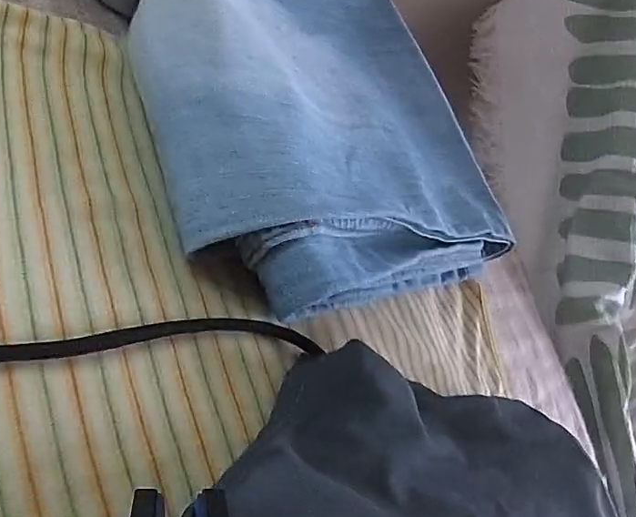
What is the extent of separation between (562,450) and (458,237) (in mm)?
126

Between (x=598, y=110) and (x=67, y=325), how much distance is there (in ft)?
1.836

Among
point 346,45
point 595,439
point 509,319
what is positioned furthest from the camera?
point 595,439

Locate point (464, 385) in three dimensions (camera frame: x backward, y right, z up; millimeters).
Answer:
(-301, 84, -67)

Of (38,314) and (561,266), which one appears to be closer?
(38,314)

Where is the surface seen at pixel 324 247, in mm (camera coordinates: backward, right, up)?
(-194, 2, 4)

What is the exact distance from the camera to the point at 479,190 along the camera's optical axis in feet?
1.137

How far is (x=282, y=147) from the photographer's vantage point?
0.650 ft

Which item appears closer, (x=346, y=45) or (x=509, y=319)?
(x=346, y=45)

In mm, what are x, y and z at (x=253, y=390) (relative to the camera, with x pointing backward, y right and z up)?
(-181, -21, -44)

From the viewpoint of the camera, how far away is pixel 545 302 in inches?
22.01

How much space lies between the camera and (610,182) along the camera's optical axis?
525 millimetres

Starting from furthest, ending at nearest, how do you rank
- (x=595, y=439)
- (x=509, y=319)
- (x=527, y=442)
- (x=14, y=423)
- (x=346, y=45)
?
1. (x=595, y=439)
2. (x=509, y=319)
3. (x=346, y=45)
4. (x=527, y=442)
5. (x=14, y=423)

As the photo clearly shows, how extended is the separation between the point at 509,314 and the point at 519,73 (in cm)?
27.2

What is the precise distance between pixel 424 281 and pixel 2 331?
0.213 meters

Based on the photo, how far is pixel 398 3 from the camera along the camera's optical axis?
570 millimetres

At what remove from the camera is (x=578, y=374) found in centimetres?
53.8

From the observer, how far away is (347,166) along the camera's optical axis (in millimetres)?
232

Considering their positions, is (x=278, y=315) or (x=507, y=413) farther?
(x=507, y=413)

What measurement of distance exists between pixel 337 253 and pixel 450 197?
0.140 meters

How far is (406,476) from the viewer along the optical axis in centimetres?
19.1

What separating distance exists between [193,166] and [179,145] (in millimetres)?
11

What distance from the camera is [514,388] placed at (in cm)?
36.6
